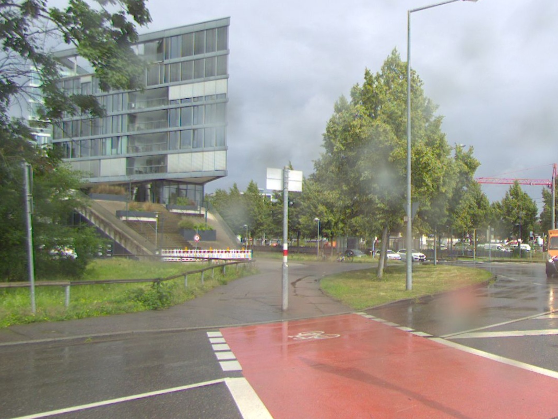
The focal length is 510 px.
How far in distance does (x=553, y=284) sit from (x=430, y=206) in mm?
7690

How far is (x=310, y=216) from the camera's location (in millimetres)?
66582

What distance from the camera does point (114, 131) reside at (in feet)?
247

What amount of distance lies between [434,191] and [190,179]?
50519 mm

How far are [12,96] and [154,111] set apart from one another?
62.9 meters

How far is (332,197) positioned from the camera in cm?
2456

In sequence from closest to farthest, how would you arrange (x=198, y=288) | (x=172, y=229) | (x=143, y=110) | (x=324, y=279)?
(x=198, y=288) < (x=324, y=279) < (x=172, y=229) < (x=143, y=110)

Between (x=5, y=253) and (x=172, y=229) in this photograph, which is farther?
(x=172, y=229)

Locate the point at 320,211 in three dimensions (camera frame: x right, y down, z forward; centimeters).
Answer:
(531, 29, 6443)

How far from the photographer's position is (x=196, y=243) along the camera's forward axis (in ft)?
171

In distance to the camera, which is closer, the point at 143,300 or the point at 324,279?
the point at 143,300

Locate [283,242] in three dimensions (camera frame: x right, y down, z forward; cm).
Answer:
(14, 81, 1288)

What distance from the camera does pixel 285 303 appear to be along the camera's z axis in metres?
12.7

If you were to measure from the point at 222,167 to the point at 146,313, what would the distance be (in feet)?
176

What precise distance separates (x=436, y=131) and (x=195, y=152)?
43.7 meters

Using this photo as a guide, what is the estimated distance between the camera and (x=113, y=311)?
11.7 m

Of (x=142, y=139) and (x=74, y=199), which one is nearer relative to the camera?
(x=74, y=199)

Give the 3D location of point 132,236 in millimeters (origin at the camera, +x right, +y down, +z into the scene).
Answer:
(-13738, 2537, 50759)

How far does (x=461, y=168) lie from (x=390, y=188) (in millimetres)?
10789

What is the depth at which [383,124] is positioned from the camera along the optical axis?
2120 centimetres

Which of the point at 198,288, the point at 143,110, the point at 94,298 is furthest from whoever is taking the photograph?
the point at 143,110

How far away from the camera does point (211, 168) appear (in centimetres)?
6638

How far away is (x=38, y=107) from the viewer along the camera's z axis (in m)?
14.4
